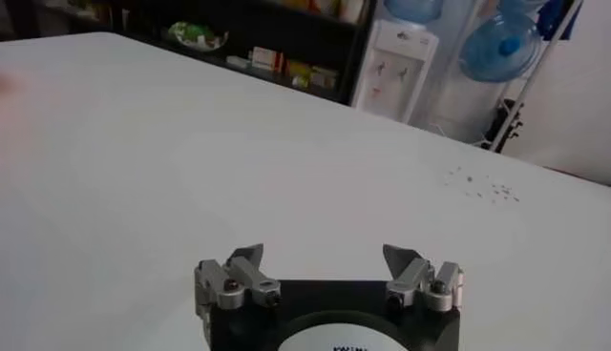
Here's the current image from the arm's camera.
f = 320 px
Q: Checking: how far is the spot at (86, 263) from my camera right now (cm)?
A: 24.8
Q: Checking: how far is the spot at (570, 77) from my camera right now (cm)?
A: 155.3
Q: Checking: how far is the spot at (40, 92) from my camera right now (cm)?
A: 46.1
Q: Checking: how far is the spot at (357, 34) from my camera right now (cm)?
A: 147.3
